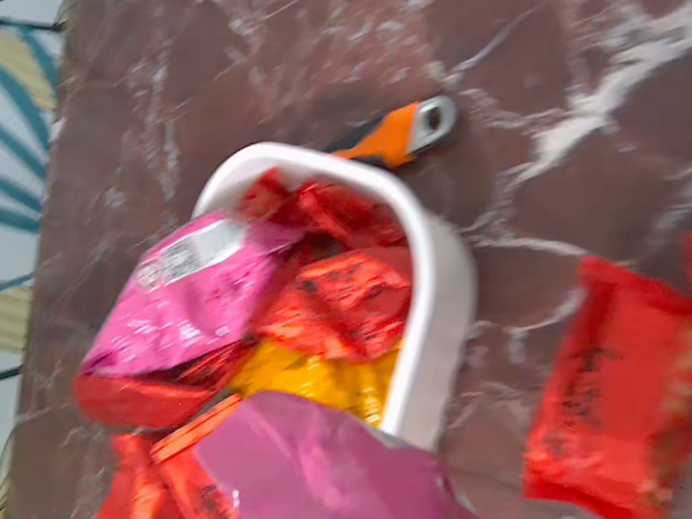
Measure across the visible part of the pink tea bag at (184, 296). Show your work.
Actual size ≈ 6.4 cm
Edges: (134, 268), (248, 334)
Size in the image = √((248 - 134)² + (334 - 268)²) = 132 px
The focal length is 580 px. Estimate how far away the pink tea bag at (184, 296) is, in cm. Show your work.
Depth = focal length · actual size / size in the image = 580 · 6.4 / 132 = 28.1 cm
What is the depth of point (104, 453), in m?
0.466
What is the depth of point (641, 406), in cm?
21.7
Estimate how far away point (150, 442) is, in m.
0.321
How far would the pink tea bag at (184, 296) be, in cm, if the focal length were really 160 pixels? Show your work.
Depth = focal length · actual size / size in the image = 160 · 6.4 / 132 = 7.8 cm
